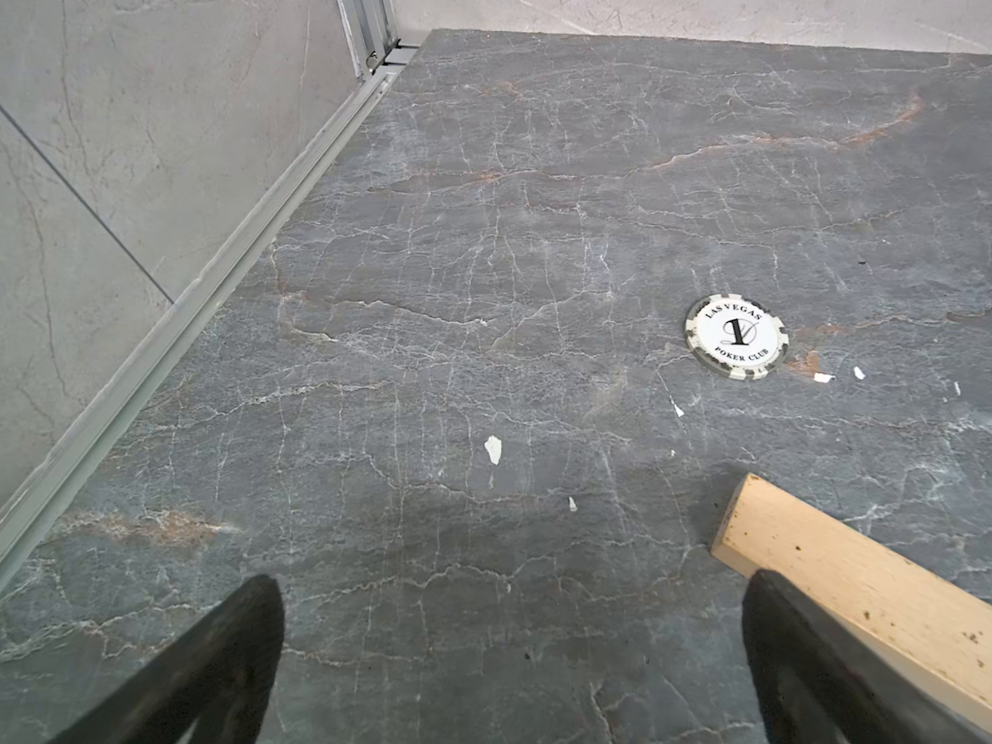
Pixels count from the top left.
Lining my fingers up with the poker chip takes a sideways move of four inches right.
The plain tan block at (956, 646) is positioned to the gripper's right.
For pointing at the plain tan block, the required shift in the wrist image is down.
